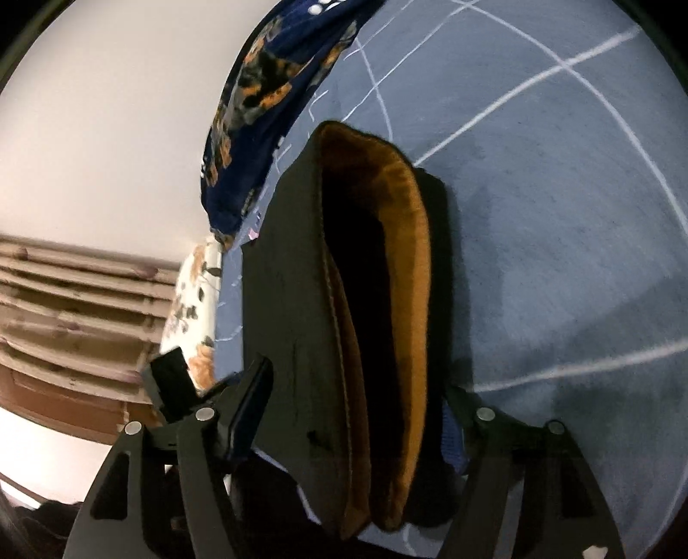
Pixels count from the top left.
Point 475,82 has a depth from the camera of 10.0 cm.
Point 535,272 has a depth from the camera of 7.8 cm.
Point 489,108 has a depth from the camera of 9.5 cm.
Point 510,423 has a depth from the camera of 6.5 cm.
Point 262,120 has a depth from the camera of 36.8 cm.
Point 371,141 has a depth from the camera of 10.7 cm.
